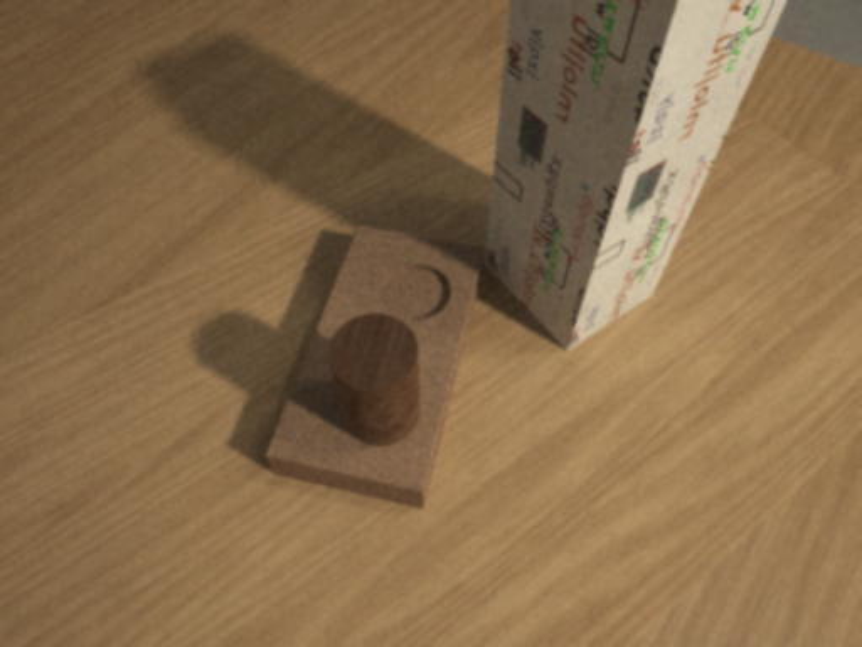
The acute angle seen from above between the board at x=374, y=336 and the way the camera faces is 14 deg.
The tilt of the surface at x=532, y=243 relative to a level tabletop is 90 deg.
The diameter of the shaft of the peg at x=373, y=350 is 2.9 cm.
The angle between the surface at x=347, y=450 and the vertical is 90 deg.
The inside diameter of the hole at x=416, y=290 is 2.9 cm.
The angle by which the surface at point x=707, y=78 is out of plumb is 0 deg.
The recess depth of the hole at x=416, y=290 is 0.4 cm.
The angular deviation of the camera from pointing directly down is 34 deg.
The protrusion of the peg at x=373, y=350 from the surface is 4.1 cm.
